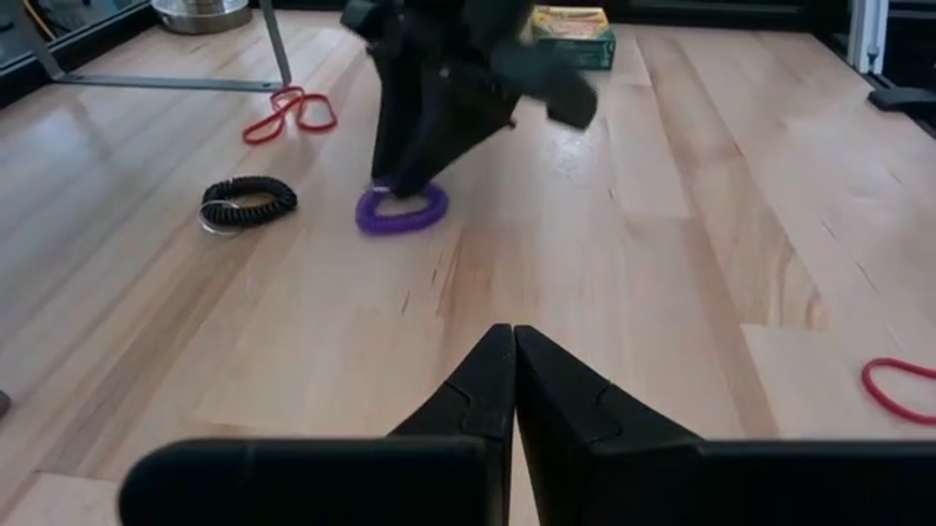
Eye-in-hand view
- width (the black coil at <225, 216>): 50 millimetres
